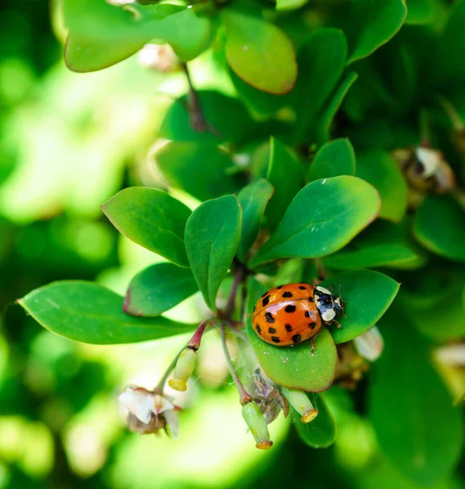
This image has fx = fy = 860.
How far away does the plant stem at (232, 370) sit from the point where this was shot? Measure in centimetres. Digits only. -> 6.7
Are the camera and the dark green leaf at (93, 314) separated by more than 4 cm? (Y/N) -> Y
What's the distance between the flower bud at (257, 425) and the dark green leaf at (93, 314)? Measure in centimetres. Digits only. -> 1.7
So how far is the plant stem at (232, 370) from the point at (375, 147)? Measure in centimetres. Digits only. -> 2.7
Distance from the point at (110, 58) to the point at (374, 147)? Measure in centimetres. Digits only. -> 2.8
